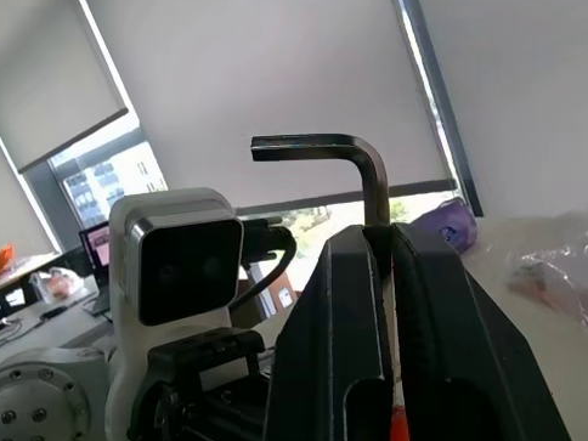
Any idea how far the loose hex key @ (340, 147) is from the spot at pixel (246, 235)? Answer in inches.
4.2 in or so.
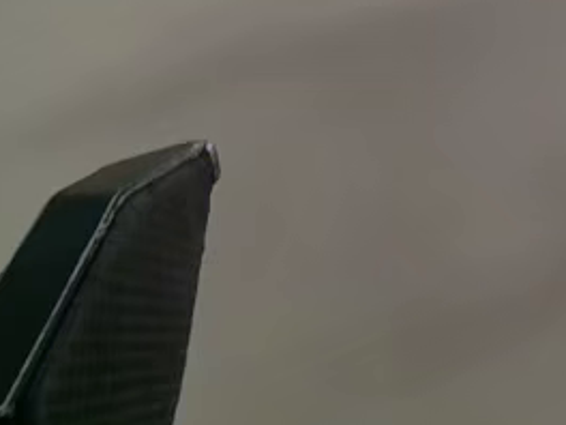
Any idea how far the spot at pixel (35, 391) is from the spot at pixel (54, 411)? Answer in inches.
0.1 in or so.
